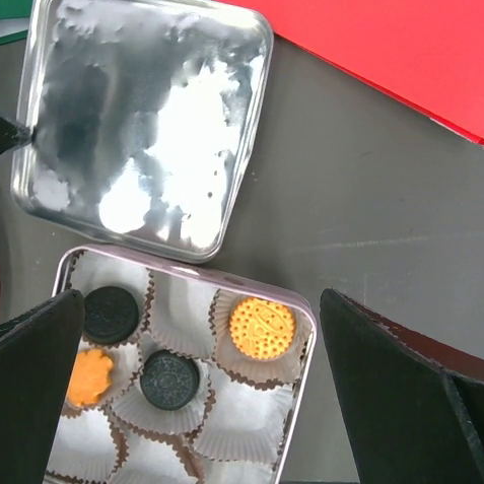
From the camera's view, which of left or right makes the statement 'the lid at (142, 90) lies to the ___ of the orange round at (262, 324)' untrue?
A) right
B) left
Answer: A) right
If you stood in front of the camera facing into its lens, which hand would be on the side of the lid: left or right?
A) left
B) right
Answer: B) right
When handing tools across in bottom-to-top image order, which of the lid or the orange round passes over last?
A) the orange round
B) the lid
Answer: B) the lid
